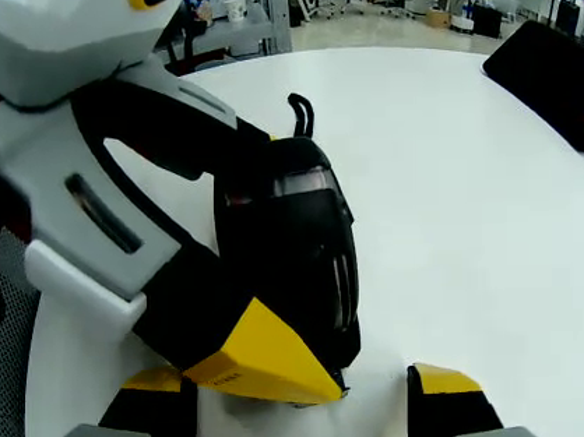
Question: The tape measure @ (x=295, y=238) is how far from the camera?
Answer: around 3.4 inches

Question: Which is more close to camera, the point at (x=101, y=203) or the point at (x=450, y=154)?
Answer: the point at (x=101, y=203)

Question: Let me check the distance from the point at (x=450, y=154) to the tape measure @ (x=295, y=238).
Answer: around 8.1 inches

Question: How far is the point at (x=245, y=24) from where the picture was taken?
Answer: around 31.4 inches

